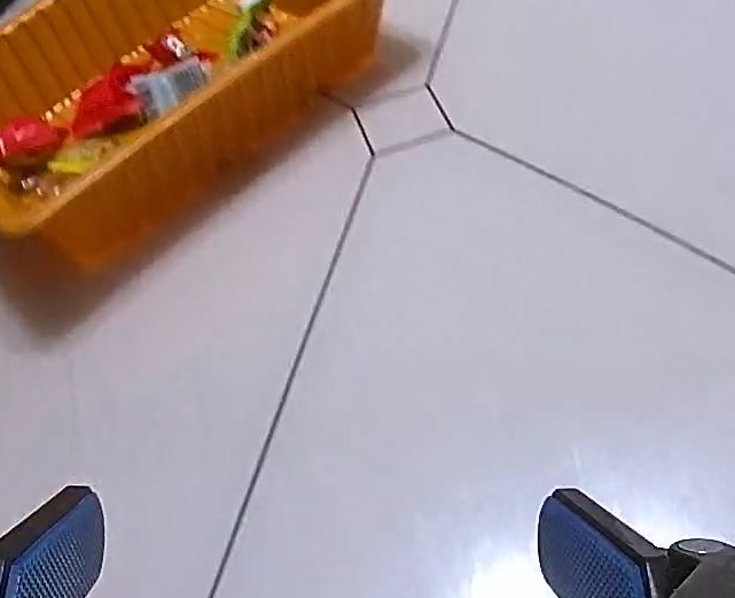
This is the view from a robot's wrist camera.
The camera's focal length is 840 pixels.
The camera's distance to point x=423, y=45 is greater than its distance to point x=194, y=559 by 18.9 cm.
The camera's distance to point x=721, y=96 is greater than its distance to point x=688, y=475 by 12.8 cm.
From the viewpoint of this photo, point x=56, y=313 is 42.6 cm away.
The depth of point x=142, y=333 is 40.7 cm.
The distance of point x=194, y=559 from point x=56, y=313 is about 16.8 cm.
Taking depth into account, point x=91, y=289 and point x=688, y=475 are 30.3 cm apart.
Point x=91, y=289 sits 43.3 cm from the camera.
